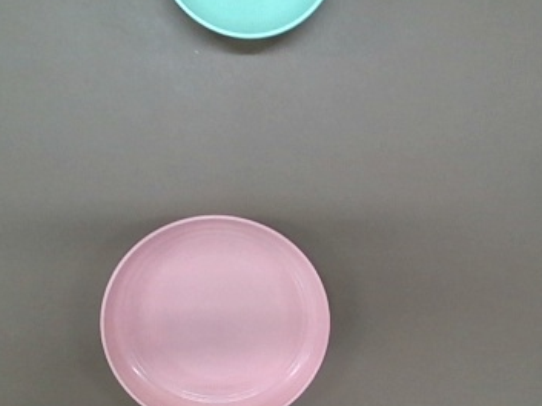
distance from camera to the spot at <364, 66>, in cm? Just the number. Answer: 51.6
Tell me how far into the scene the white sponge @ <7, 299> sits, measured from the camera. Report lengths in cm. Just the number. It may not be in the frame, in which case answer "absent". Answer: absent
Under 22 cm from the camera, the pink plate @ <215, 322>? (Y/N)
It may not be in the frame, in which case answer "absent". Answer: N
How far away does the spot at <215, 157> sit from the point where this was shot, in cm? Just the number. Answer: 51.5
